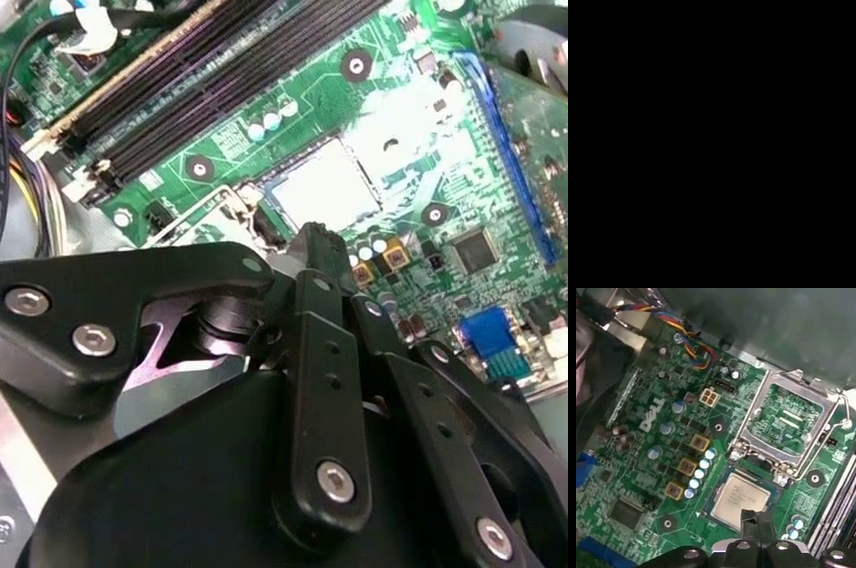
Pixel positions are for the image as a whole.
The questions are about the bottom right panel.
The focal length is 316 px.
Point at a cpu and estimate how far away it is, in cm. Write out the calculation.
Pixel: (740, 500)
Endpoints: (727, 525), (753, 478)
Size in the image = √((753 - 727)² + (525 - 478)²) = 54 px
Real size ≈ 3.6 cm
Depth = focal length × real size / size in the image = 316 × 3.6 / 54 = 21.1 cm
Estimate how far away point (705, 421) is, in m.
0.223
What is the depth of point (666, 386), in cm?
22.7
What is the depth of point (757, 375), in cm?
22.4
